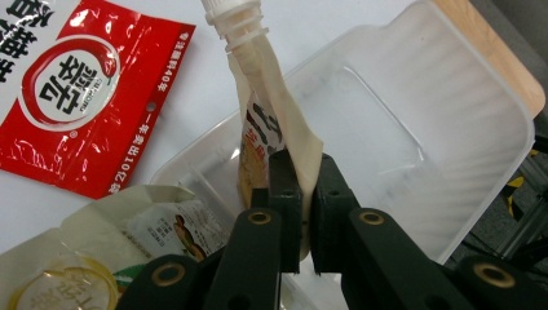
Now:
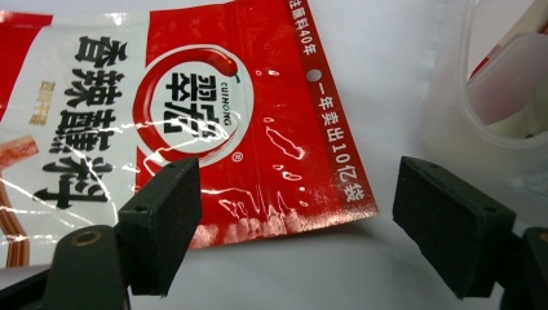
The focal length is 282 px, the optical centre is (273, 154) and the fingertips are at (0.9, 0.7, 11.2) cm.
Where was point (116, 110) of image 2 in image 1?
[16, 65]
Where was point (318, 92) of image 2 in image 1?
[145, 119]
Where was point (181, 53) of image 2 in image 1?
[86, 41]
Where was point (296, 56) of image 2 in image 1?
[152, 86]
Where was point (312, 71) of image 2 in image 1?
[152, 103]
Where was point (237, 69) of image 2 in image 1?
[114, 74]
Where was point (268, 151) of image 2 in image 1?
[92, 141]
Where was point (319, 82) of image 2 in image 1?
[150, 113]
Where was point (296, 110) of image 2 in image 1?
[125, 124]
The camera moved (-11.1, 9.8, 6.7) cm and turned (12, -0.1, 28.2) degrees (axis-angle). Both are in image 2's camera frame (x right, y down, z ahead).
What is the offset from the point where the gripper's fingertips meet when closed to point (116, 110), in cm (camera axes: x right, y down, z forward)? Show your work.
Match in image 1: (16, 65)
Lens distortion: small
With the camera's turn undone = (16, 65) rotated by (-12, 0.1, -28.2) degrees = (19, 254)
Shift in y = 254 - 110 = 144 px
Pixels from centre = 254 - 154 = 100 px
Depth = (focal length * move down - pixels from centre * move ahead) / shift = (282 * 9.8 - 100 * 6.7) / 144 = (2763.6 - 670) / 144 = 2093.6 / 144 = 14.5 cm
Right of the camera = (x - centre x) * depth / focal length = (116 - 273) * 14.5 / 282 = -8.1 cm
Down from the camera = (y - centre y) * depth / focal length = (110 - 154) * 14.5 / 282 = -2.3 cm
From the fingertips = (right, down, depth) - fingertips = (-8.1, -2.3, 14.5) - (0.9, 0.7, 11.2) = (-9.0, -3.0, 3.3) cm
Is that point where the fingertips would close? no
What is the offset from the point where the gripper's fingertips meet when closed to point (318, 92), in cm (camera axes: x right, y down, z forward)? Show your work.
Match in image 1: (145, 119)
Lens distortion: small
With the camera's turn undone = (145, 119) rotated by (-12, 0.1, -28.2) degrees = (156, 242)
Shift in x = 156 - 318 = -162 px
Pixels from centre = 156 - 273 = -117 px
Depth = (focal length * move right - pixels from centre * move ahead) / shift = (282 * (-11.1) - (-117) * 6.7) / (-162) = (-3130.2 - (-783.9)) / (-162) = -2346.3 / (-162) = 14.5 cm
Right of the camera = (x - centre x) * depth / focal length = (318 - 273) * 14.5 / 282 = 2.3 cm
Down from the camera = (y - centre y) * depth / focal length = (92 - 154) * 14.5 / 282 = -3.2 cm
From the fingertips = (right, down, depth) - fingertips = (2.3, -3.2, 14.5) - (0.9, 0.7, 11.2) = (1.4, -3.9, 3.3) cm
Is that point where the fingertips would close? no
